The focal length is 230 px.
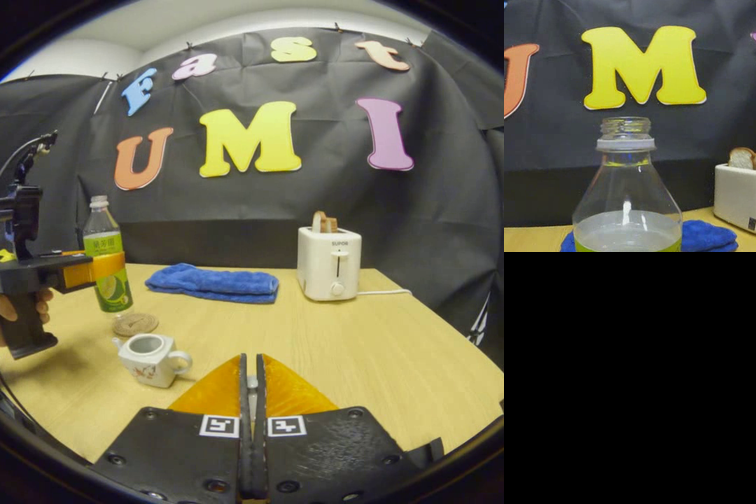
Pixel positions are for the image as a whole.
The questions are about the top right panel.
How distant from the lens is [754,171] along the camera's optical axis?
40.3cm

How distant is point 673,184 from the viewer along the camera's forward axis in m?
0.549

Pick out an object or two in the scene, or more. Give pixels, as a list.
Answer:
- uncapped water bottle (626, 239)

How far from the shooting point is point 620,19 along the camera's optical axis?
2.013ft

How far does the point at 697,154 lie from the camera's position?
0.568m

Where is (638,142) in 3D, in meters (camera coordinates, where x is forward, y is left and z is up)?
(0.105, -0.004, -0.008)

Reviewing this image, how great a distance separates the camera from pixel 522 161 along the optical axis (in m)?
0.498

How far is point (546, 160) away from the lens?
0.507 meters

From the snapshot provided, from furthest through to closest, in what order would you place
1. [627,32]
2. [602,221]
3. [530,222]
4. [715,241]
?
[627,32], [530,222], [715,241], [602,221]

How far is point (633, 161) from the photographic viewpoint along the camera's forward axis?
4.08 inches

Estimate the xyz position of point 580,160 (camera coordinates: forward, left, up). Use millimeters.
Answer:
(516, 118, -90)

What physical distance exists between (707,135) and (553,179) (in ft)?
1.388

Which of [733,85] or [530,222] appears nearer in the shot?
[530,222]

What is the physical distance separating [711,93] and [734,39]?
275mm

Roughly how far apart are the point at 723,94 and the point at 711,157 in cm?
21.6

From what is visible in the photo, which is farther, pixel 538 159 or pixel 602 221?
pixel 538 159

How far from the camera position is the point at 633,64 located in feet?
1.917

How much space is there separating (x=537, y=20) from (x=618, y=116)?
0.456m
